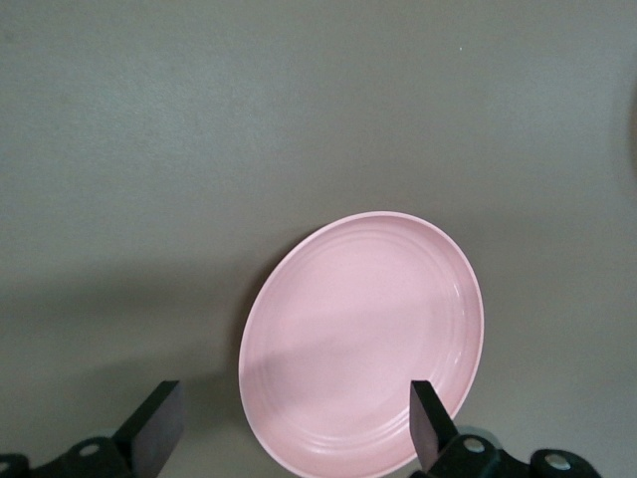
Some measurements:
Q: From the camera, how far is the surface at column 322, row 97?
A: 26.5 cm
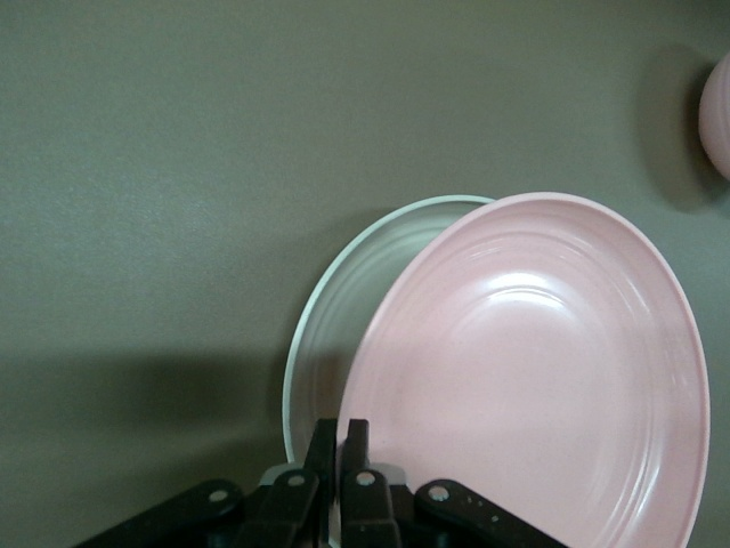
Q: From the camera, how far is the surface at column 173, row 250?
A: 19.1 cm
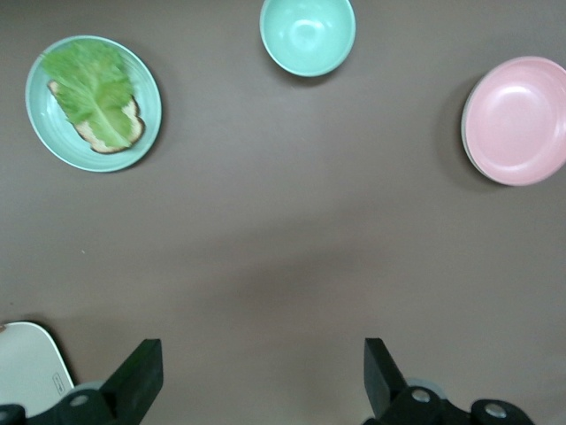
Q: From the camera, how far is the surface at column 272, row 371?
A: 63.3 cm
